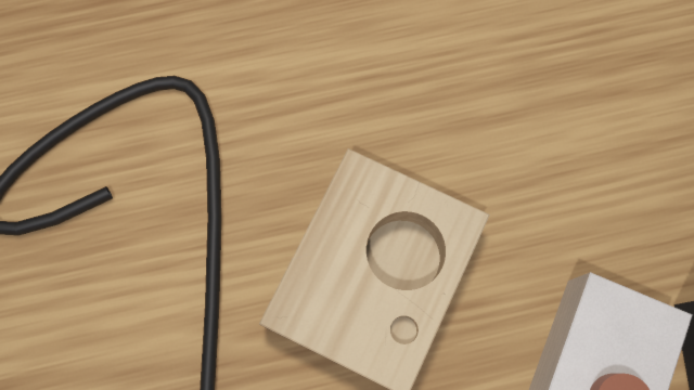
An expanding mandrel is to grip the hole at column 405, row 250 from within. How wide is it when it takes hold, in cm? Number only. 2.9
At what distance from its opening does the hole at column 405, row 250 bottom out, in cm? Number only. 1.8
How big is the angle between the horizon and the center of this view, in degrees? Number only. 77
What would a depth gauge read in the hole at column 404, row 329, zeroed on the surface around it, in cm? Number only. 0.6
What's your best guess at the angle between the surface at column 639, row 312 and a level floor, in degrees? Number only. 0
